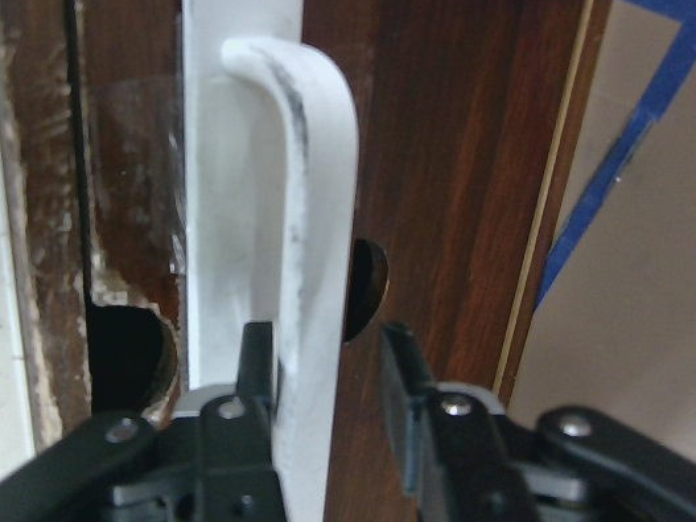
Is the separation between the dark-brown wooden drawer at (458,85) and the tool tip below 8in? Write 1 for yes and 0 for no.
1
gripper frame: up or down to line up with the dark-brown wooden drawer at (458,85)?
up
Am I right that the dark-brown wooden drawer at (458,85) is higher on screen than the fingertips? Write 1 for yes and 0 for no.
1
